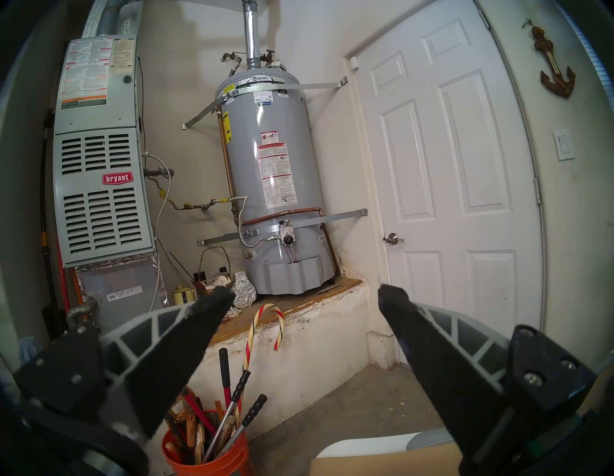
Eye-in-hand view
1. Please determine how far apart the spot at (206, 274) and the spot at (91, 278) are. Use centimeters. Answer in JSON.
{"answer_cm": 73.0}
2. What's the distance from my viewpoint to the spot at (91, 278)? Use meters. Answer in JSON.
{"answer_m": 0.842}
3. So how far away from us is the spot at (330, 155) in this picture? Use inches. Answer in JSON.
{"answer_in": 64.1}
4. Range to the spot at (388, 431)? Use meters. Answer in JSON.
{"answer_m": 0.994}
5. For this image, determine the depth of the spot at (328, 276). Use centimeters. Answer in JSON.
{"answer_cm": 154.5}
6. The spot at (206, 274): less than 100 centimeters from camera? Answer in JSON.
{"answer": false}
